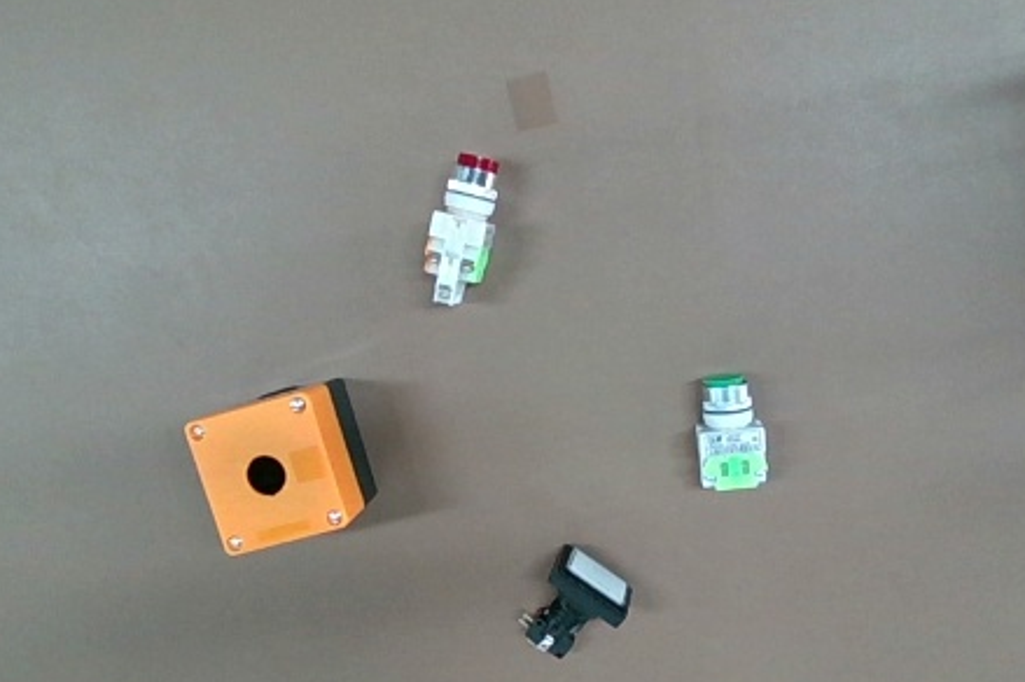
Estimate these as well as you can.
Operator: Any idea how wide the orange box at (286, 465) is in millimetres? Answer in JSON.
Robot: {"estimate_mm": 88}
Operator: Camera-to-orange box at (286, 465) range in millimetres? Answer in JSON.
Robot: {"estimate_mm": 474}
